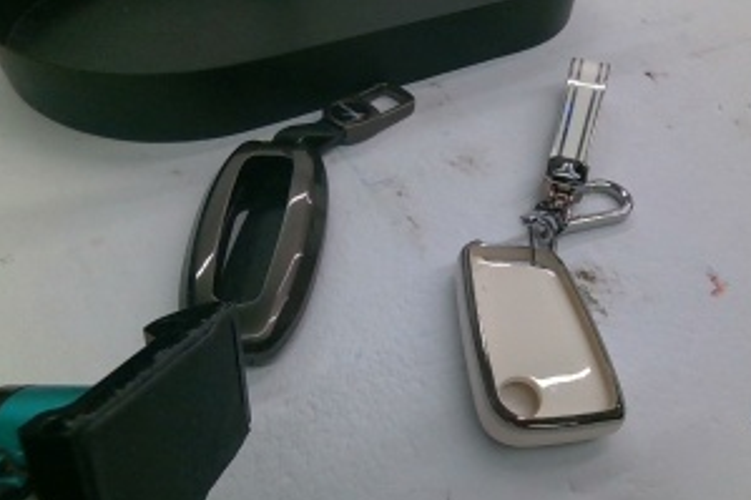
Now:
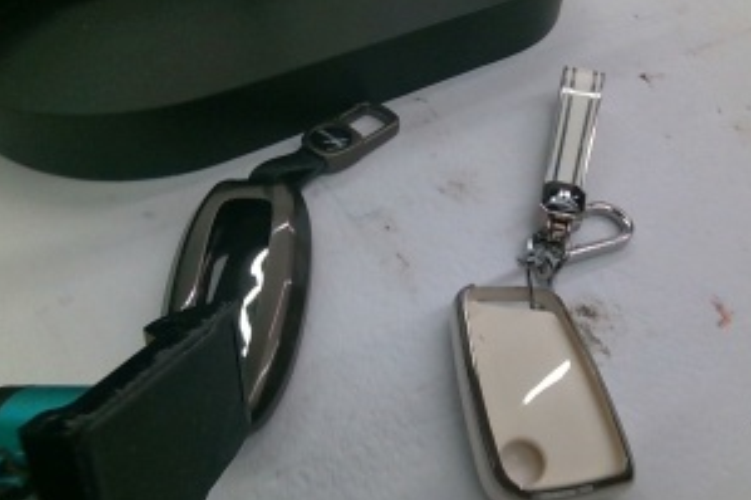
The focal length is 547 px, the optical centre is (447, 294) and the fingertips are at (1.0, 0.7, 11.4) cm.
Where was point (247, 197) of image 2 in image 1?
[269, 155]
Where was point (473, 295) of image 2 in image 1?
[478, 251]
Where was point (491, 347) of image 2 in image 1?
[492, 298]
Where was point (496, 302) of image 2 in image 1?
[499, 261]
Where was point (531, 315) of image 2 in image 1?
[531, 271]
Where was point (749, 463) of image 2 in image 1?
[738, 417]
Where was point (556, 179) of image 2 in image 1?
[560, 154]
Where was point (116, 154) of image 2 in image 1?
[149, 115]
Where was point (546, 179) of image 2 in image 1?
[551, 155]
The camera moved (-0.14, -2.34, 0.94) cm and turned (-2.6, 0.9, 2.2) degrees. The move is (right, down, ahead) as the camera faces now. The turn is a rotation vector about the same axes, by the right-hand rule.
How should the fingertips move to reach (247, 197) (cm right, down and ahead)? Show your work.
Match in image 1: (269, 155)
Lens distortion: small
Corrected for the turn = (269, 155) rotated by (2.6, -0.9, -2.2) degrees = (251, 135)
Disparity in y = 135 − 197 = -62 px
Pixels from centre = 135 − 294 = -159 px
Depth = (focal length × move down − pixels from centre × move ahead) / disparity = (547 × (-2.34) − (-159) × 0.94) / (-62) = (-1279.98 − (-149.46)) / (-62) = -1130.52 / (-62) = 18.2 cm
Right of the camera = (x − centre x) × depth / focal length = (247 − 447) × 18.2 / 547 = -6.7 cm
Down from the camera = (y − centre y) × depth / focal length = (197 − 294) × 18.2 / 547 = -3.2 cm
Offset = (right, down, depth) − fingertips = (-6.7, -3.2, 18.2) − (1.0, 0.7, 11.4) = (-7.7, -3.9, 6.8) cm
Is that point where the fingertips would close? no
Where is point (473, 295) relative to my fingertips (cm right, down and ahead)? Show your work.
Match in image 1: (478, 251)
Lens distortion: small
Corrected for the turn = (478, 251) rotated by (2.6, -0.9, -2.2) degrees = (467, 225)
Disparity in y = 225 − 295 = -70 px
Pixels from centre = 225 − 294 = -69 px
Depth = (focal length × move down − pixels from centre × move ahead) / disparity = (547 × (-2.34) − (-69) × 0.94) / (-70) = (-1279.98 − (-64.86)) / (-70) = -1215.12 / (-70) = 17.4 cm
Right of the camera = (x − centre x) × depth / focal length = (473 − 447) × 17.4 / 547 = 0.8 cm
Down from the camera = (y − centre y) × depth / focal length = (295 − 294) × 17.4 / 547 = 0.0 cm
Offset = (right, down, depth) − fingertips = (0.8, 0.0, 17.4) − (1.0, 0.7, 11.4) = (-0.2, -0.7, 6.0) cm
Is that point where the fingertips would close? no
